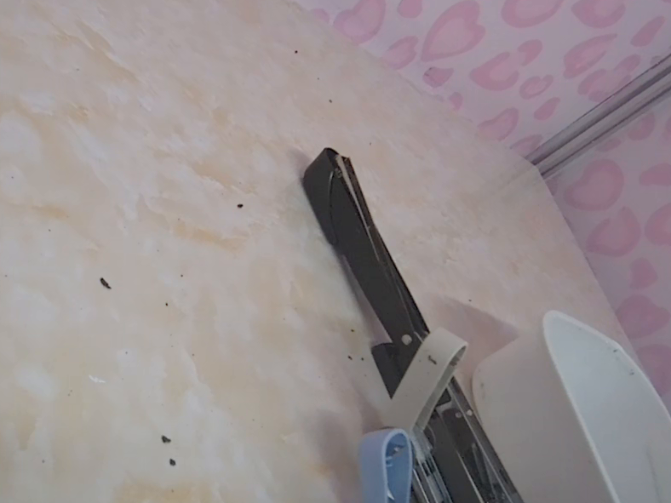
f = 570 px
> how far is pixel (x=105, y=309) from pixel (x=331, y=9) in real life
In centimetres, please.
54.7 centimetres
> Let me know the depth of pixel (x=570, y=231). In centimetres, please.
92.7 centimetres
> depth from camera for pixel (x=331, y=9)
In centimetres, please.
70.7 centimetres
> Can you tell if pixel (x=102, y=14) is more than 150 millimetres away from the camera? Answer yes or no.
Yes
